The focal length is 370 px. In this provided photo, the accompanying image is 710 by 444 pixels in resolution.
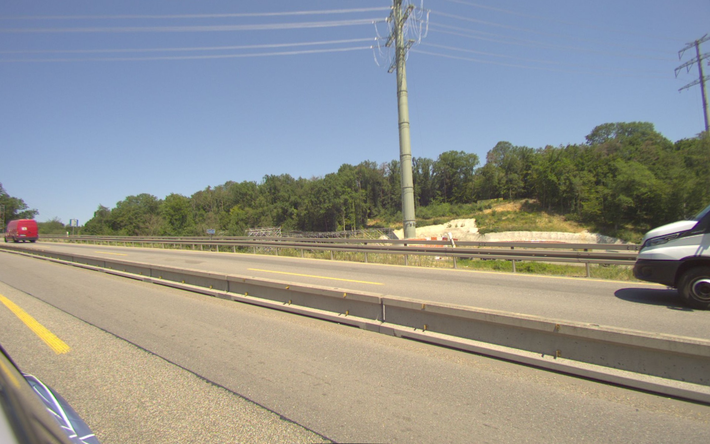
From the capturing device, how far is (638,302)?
6794 mm

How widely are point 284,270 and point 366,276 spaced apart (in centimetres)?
334

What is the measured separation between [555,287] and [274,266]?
9.53 meters

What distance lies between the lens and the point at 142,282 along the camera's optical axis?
10463mm

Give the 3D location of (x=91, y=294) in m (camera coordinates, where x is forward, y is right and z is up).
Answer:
(8.60, -6.02, -1.68)

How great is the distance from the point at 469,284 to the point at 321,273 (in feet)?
15.3

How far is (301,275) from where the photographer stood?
11.5 m

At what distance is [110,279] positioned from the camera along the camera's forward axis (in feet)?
36.7

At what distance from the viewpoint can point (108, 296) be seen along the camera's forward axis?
840 cm

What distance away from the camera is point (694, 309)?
6204 mm

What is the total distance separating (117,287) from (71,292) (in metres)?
0.96

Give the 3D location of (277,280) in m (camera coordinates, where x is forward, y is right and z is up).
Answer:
(10.49, -2.06, -1.66)

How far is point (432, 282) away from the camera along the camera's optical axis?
9631 mm

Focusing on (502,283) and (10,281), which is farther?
(10,281)

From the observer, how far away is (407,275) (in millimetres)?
11169

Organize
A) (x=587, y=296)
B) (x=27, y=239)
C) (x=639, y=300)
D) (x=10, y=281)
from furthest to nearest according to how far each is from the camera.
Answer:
(x=27, y=239) → (x=10, y=281) → (x=587, y=296) → (x=639, y=300)

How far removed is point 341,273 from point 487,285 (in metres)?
4.58

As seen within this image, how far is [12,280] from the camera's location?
11580mm

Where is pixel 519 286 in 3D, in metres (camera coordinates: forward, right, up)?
(8.69, 4.00, -1.49)

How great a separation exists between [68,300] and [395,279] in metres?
7.78

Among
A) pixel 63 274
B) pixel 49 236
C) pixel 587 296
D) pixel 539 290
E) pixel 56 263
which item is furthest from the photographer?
pixel 49 236

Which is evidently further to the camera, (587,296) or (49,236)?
(49,236)

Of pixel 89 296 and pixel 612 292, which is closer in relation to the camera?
pixel 612 292
